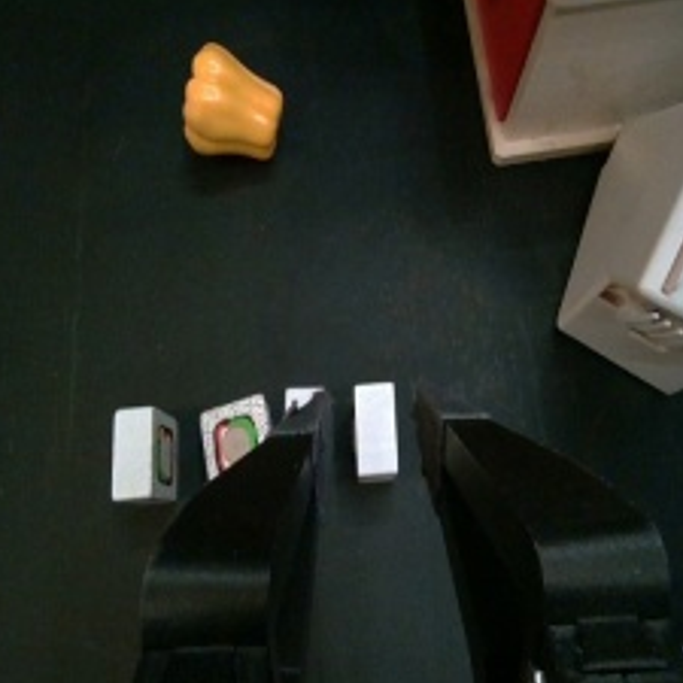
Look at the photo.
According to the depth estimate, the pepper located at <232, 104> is 301 mm from the camera.
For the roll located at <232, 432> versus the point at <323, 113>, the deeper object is the point at <323, 113>.
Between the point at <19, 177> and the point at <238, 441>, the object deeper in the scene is the point at <19, 177>.
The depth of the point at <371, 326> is 300 mm.
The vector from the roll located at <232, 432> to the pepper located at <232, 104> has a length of 153 mm.
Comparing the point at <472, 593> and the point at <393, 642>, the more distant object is the point at <393, 642>.
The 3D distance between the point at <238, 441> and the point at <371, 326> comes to 97 mm.
